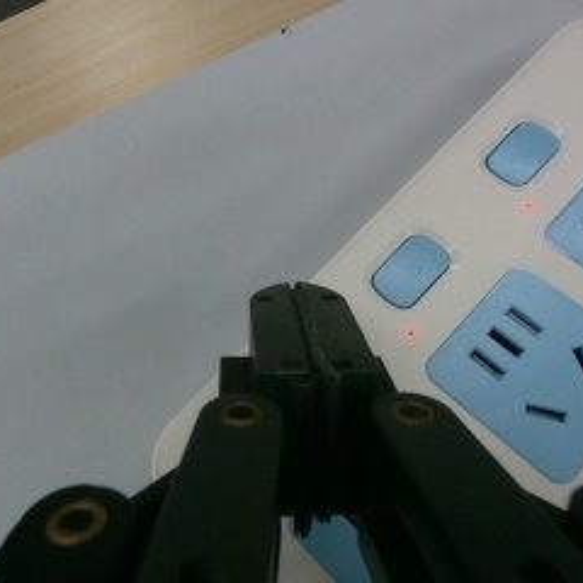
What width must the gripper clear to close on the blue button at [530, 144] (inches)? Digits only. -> 0.4
